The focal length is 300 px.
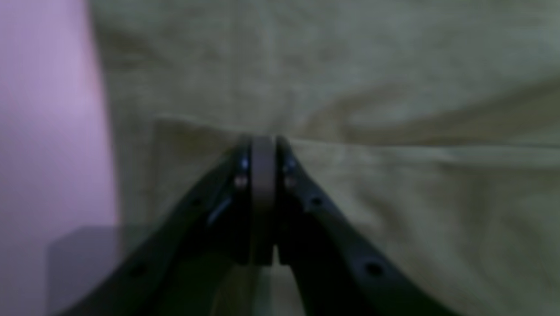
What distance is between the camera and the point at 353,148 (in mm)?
149

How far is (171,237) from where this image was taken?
70mm

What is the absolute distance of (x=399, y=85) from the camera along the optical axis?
6.09 inches

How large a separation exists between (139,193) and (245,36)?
8.8 cm

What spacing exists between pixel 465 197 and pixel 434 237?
2.6 centimetres

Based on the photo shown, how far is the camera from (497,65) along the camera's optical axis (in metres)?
0.16

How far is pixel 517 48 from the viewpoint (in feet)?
0.54

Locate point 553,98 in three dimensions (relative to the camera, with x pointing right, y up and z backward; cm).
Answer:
(14.1, 3.1, -16.5)

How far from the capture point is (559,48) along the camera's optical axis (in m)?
0.17

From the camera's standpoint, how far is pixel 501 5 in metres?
0.17

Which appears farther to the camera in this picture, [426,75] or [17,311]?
[426,75]

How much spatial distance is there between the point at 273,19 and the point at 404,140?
3.46 inches

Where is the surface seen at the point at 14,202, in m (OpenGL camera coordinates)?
(-0.106, -0.018, -0.111)

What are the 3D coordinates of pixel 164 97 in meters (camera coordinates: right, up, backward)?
(-0.053, 0.028, -0.135)

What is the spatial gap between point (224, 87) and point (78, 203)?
0.08 m

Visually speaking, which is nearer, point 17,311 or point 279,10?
point 17,311

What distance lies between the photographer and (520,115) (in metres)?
0.16

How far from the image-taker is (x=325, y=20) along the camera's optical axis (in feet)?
0.50

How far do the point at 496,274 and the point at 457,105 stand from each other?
8.3 centimetres

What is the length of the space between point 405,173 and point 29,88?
0.17 meters
